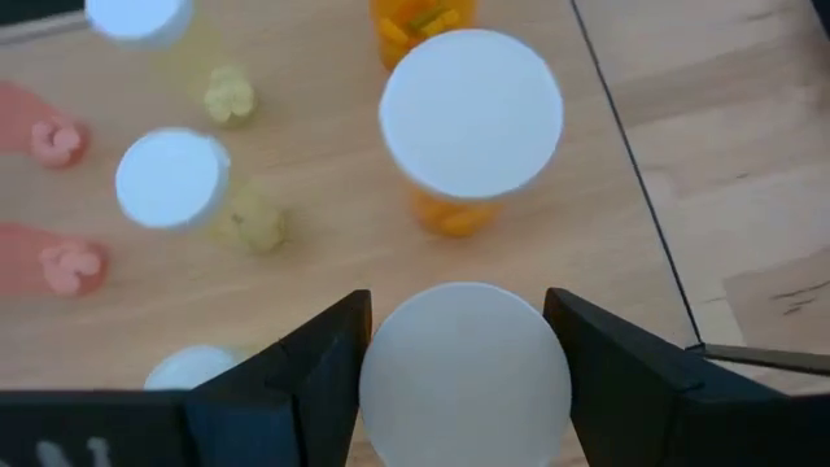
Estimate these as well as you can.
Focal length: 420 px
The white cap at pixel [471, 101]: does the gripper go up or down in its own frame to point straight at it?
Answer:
up
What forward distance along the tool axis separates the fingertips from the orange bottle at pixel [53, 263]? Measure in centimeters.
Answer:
5.5
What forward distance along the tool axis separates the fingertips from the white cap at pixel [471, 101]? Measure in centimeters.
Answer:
2.4
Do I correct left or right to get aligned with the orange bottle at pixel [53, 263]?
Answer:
left
